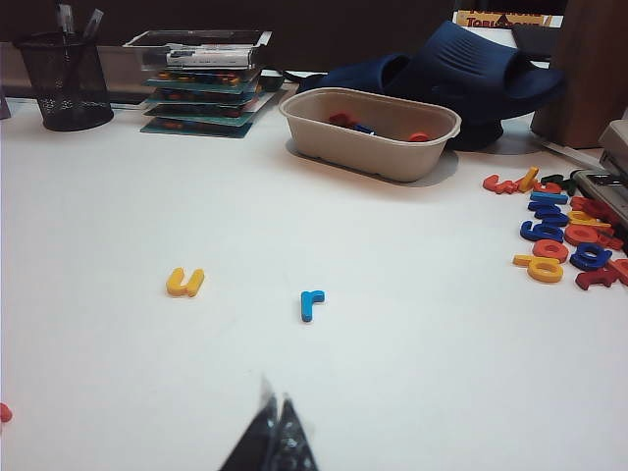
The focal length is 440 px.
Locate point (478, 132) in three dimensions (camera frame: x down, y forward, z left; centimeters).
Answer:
(-11.3, 49.9, -17.7)

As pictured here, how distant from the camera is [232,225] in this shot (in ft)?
1.256

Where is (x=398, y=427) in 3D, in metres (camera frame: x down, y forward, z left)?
(0.100, 0.232, -0.041)

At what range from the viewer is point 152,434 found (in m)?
0.227

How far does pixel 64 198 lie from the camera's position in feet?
1.365

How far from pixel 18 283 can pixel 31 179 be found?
0.568 feet

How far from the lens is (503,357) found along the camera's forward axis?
0.883 feet

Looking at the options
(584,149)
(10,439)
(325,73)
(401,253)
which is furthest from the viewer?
(325,73)

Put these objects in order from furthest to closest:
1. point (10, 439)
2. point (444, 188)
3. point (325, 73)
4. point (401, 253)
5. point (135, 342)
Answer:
point (325, 73) > point (444, 188) > point (401, 253) > point (135, 342) > point (10, 439)

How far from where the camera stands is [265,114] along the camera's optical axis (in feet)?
1.986

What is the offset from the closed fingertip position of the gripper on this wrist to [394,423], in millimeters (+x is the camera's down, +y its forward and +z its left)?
(62, 138, -48)

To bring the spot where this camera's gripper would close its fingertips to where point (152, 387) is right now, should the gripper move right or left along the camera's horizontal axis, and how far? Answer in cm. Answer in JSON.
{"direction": "left", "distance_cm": 8.4}

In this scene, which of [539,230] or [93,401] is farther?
[539,230]

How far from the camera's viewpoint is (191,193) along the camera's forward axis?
0.427 metres

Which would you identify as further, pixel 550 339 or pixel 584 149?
pixel 584 149

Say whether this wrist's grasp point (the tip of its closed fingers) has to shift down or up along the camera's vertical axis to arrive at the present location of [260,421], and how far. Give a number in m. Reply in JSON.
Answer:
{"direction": "down", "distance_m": 0.060}

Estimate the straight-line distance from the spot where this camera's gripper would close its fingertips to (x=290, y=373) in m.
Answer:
0.168

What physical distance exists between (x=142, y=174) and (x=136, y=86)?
30.5 centimetres

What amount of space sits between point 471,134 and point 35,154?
0.483m

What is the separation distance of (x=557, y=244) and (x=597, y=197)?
0.099 m

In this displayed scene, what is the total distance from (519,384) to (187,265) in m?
0.237

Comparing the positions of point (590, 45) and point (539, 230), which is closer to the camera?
point (539, 230)

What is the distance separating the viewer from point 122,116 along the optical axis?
0.594 meters

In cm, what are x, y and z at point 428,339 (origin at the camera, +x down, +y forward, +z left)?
(6.6, 28.1, -6.8)

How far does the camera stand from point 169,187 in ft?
1.429

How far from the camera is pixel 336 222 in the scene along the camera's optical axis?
38.9cm

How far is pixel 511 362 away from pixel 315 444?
12.7cm
